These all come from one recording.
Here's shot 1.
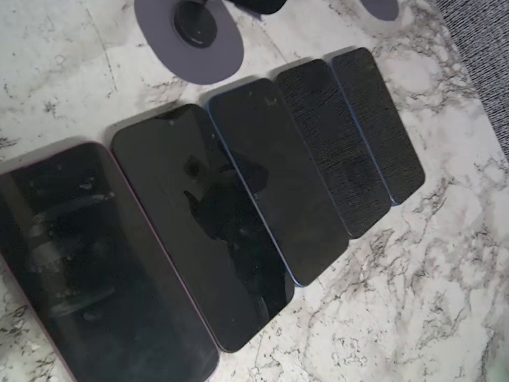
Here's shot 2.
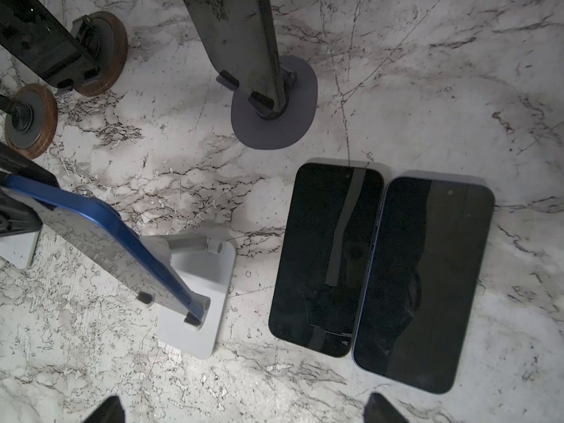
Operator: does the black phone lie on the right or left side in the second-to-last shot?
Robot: left
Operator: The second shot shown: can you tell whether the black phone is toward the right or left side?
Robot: right
